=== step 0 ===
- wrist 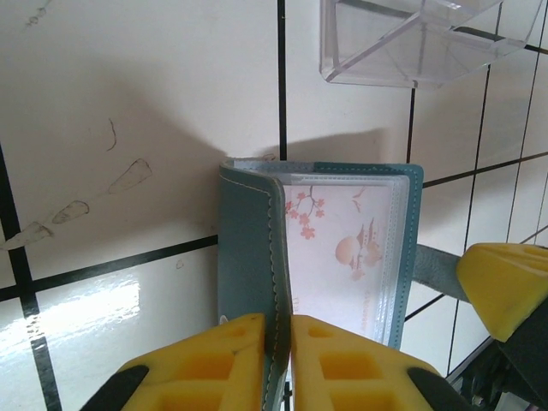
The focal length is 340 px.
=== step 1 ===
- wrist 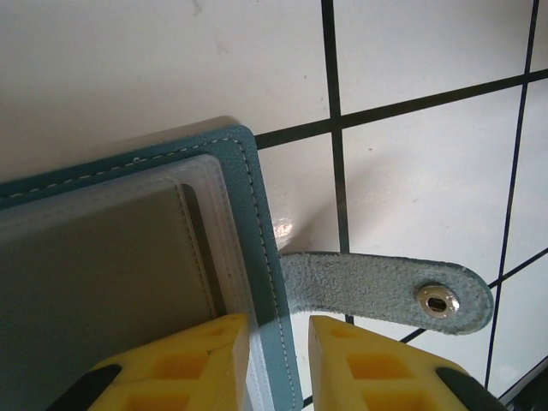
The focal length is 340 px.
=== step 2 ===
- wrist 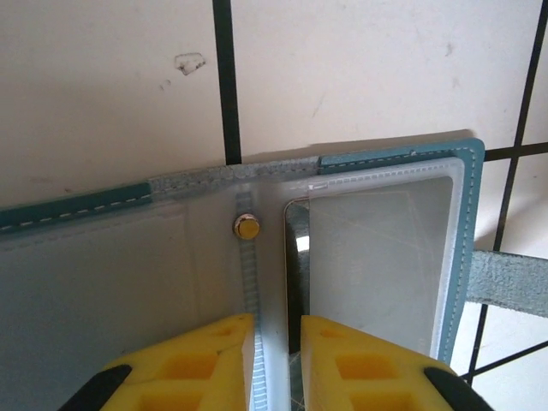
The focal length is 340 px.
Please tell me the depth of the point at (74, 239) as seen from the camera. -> Roughly 2.9 inches
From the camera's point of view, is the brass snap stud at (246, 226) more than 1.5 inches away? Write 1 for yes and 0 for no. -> 1
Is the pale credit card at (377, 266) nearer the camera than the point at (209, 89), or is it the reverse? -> The point at (209, 89)
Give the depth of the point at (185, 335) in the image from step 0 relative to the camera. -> Roughly 5.4 inches
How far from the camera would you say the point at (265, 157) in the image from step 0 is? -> Roughly 5.7 inches
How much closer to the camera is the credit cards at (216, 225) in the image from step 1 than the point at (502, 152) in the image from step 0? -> 8.5 inches
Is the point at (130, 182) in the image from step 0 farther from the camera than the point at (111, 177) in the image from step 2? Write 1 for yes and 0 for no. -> 1
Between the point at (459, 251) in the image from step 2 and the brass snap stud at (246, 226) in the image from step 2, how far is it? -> Roughly 3.1 inches
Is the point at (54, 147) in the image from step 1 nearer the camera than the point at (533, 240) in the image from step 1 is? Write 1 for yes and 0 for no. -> 1
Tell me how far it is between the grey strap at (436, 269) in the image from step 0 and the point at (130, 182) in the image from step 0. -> Roughly 6.2 inches
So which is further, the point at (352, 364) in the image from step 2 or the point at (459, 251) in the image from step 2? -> The point at (459, 251) in the image from step 2
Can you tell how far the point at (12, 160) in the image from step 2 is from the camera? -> Roughly 2.6 inches
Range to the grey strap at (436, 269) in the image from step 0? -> Roughly 7.1 inches
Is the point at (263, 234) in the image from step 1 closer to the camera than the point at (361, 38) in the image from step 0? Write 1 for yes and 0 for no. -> 1
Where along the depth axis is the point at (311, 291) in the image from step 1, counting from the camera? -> Roughly 4.1 inches
